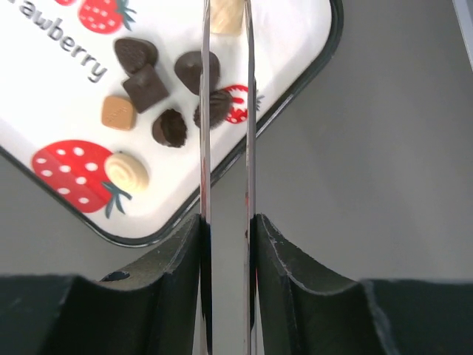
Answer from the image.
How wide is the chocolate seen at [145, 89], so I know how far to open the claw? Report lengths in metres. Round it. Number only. 0.03
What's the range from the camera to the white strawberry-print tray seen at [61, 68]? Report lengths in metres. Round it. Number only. 0.23
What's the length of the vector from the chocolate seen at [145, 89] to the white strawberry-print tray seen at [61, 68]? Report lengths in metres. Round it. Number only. 0.08
